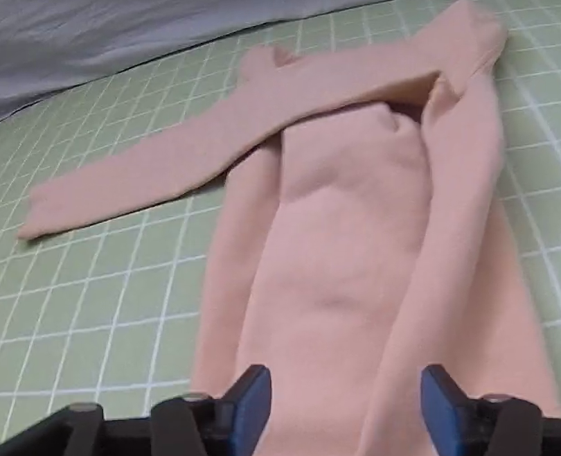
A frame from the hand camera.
How far is the spot at column 262, row 159 from me, looking through this camera, in centimeters? Tell me briefly.
Answer: Looks like 35.7 centimetres.
Guess how far the spot at column 0, row 98 is from the lens. In centimeters, please. Tell me briefly.
Answer: It's about 60.1 centimetres away.
The spot at column 77, row 114 — depth, in centimeters? Tell me briefly.
Answer: The spot at column 77, row 114 sits about 49.6 centimetres away.
For my depth test, please say which of the spot at column 481, row 299 and the spot at column 63, row 210 is the farther object. Tell me briefly.
Answer: The spot at column 63, row 210 sits farther back.
What's the spatial distance between the spot at column 445, row 67 and the spot at column 0, row 98, in centimeters? Tell me briefly.
Answer: It's about 55.6 centimetres.
From the camera's viewpoint, is the spot at column 169, row 45 closer in than the spot at column 445, row 67?
Answer: No
How far apart, point to point, are the spot at column 63, row 210 and the spot at column 262, row 159, in centimeters? Tell me briefly.
Answer: Around 16.8 centimetres, point to point.
